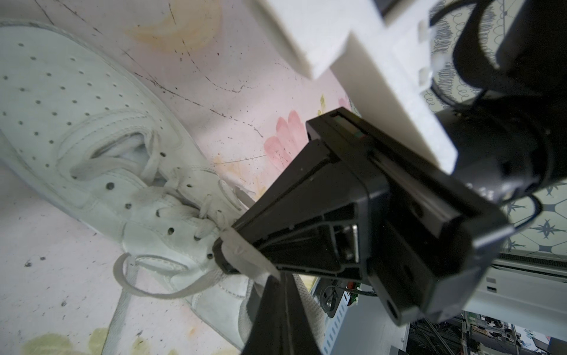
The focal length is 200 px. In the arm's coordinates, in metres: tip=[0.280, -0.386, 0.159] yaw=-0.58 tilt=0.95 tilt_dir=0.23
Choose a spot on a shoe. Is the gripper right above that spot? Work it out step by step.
Shoe: pixel (95, 143)
Spot straight below the gripper: (178, 245)
Offset right in the image ≈ -0.070 m
Offset up in the image ≈ 0.067 m
Image right, in the arm's axes = (cos(yaw), sin(yaw)) = (cos(-0.58), sin(-0.58)) = (0.836, -0.548)
Image up, in the arm's axes = (-sin(yaw), cos(yaw)) = (0.548, 0.836)
Move = offset right × image right + offset up × image up = -0.070 × (0.836, -0.548) + 0.067 × (0.548, 0.836) = (-0.022, 0.094) m
New position = tip + move = (0.280, -0.386) + (-0.022, 0.094) = (0.258, -0.292) m
Distance to move = √((-0.022)² + 0.094²) = 0.097 m
Lined up (within 0.02 m)? 0.097 ≥ 0.02, so no
